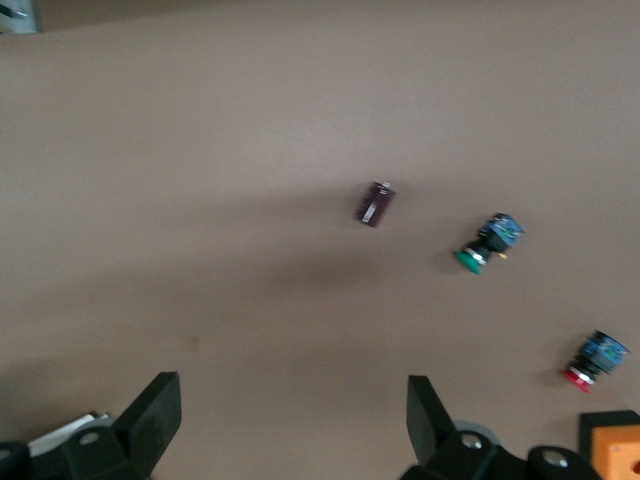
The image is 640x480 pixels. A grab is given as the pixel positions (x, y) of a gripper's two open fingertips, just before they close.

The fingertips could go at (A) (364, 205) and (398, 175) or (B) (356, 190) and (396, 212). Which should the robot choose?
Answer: B

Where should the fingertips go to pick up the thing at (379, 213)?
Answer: [[357, 194], [393, 214]]

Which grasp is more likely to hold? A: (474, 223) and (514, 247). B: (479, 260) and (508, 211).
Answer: A

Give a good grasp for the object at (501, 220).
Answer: [[471, 227], [502, 258]]

